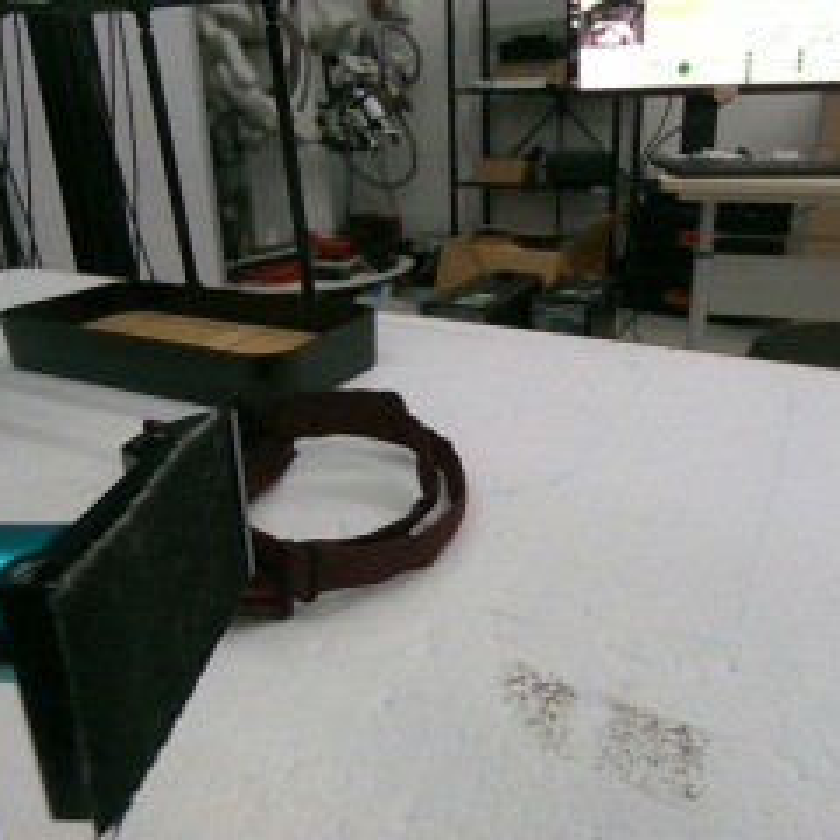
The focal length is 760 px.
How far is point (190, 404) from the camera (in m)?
0.373
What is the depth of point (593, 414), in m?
0.359
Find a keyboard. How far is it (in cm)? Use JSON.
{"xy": [684, 166], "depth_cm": 147.6}
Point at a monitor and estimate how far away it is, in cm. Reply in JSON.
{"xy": [649, 43], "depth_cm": 160.7}
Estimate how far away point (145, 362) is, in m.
0.378
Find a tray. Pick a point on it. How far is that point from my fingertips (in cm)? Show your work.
Where the fingertips would meet: at (535, 476), depth ≈ 11.2 cm
Tray: at (134, 341), depth ≈ 37.7 cm
Ahead = object depth - fingertip depth = 37.7 - 11.2 = 26.5 cm
Right of the fingertips ≈ -17.8 cm
Down from the fingertips ≈ -4.8 cm
Straight-line distance = √(ahead² + right² + down²) = √(26.5² + (-17.8)² + (-4.8)²) = 32.3 cm
